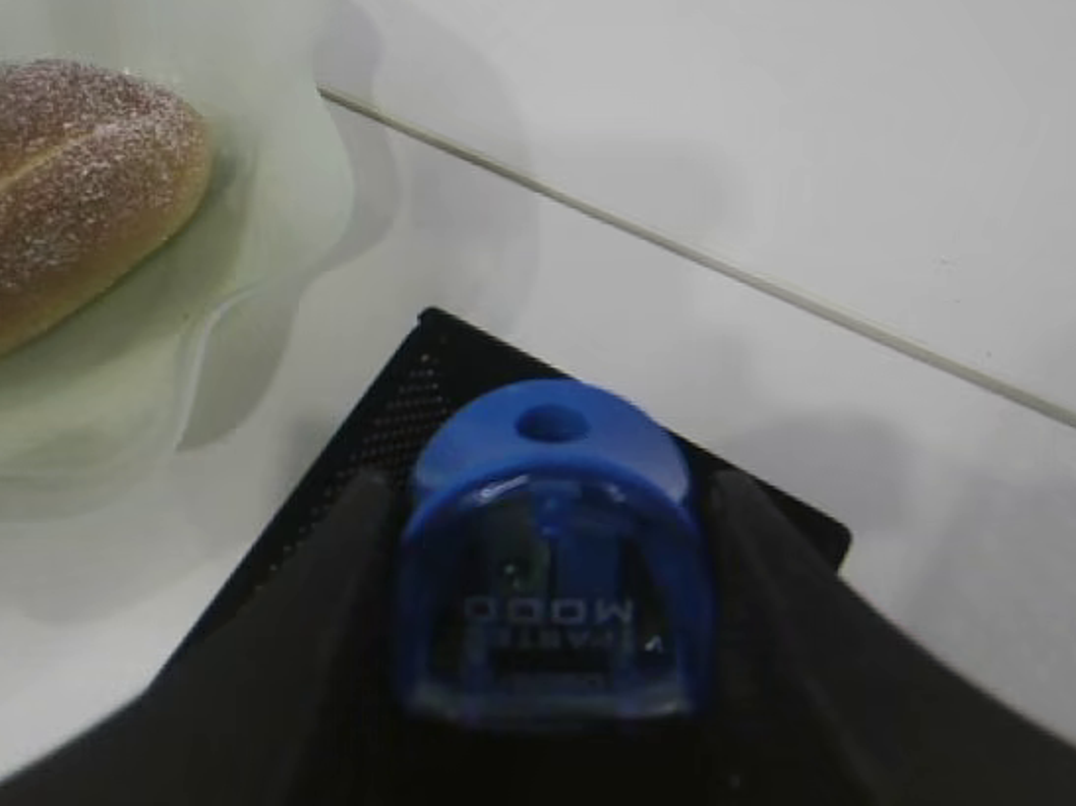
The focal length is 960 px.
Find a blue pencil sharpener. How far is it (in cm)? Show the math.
Pixel: (557, 598)
Edges: (553, 380), (553, 728)
Size in the image = 728 − 380 = 348 px
Real size ≈ 3.5 cm
Distance = focal length × real size ÷ size in the image = 960 × 3.5 ÷ 348 = 9.7 cm
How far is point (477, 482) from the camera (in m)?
0.093
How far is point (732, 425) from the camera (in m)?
0.255
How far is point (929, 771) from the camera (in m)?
0.062
